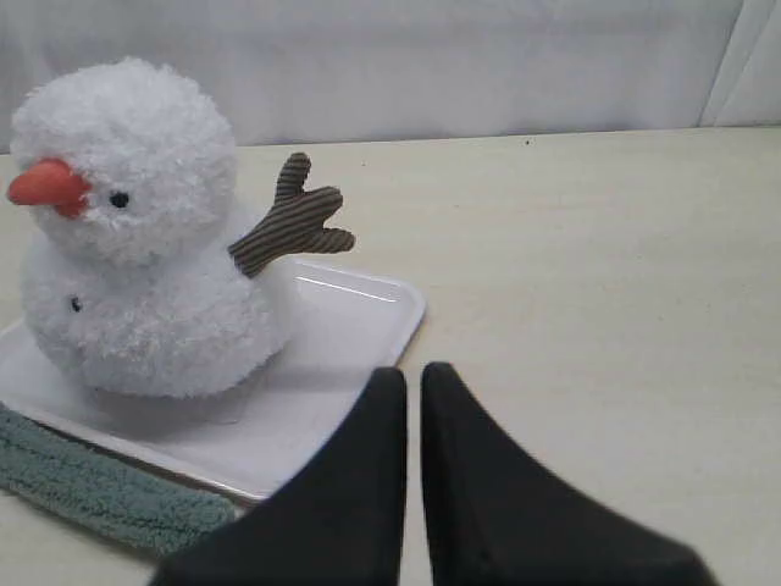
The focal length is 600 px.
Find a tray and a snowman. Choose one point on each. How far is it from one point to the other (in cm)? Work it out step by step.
Tray: pixel (355, 318), depth ~ 42.8 cm
Snowman: pixel (136, 233), depth ~ 27.2 cm
Gap across the image ~ 10.3 cm
Depth gap = 42.8 - 27.2 = 15.6 cm
Straight-line distance = sqrt(gap across the image**2 + depth gap**2) = sqrt(10.3**2 + 15.6**2) = 18.7 cm
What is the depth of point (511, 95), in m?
0.674
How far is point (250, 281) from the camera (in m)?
0.312
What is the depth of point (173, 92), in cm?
27.7
